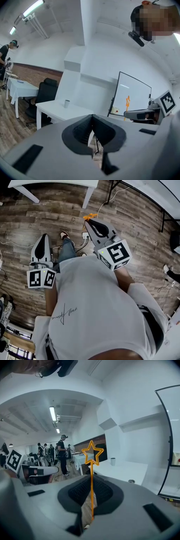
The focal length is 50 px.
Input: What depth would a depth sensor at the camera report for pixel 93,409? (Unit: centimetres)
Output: 161.1
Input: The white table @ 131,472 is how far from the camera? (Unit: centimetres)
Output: 53.3
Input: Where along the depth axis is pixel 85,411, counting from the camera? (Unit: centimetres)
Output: 216.5
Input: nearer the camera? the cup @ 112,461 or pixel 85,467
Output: cup @ 112,461
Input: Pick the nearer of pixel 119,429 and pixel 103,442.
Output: pixel 119,429
